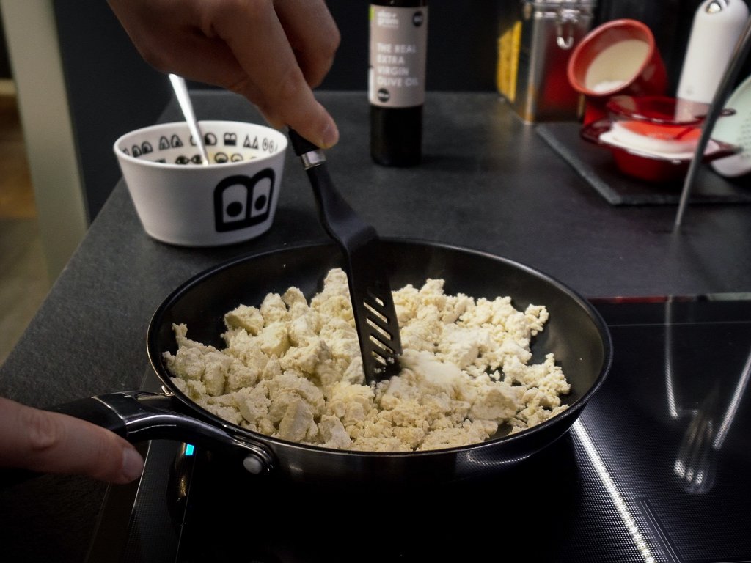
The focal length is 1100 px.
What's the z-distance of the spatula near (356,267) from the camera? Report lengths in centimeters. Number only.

70.9

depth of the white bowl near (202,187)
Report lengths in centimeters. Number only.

85.4

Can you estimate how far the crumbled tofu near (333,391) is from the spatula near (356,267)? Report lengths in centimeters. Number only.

8.3

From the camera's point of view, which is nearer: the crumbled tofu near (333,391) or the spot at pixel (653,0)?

crumbled tofu near (333,391)

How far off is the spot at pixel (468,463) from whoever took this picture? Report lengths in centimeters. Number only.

57.8

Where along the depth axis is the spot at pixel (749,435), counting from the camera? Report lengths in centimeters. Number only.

68.6

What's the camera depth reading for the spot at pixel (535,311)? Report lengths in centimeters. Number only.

75.1

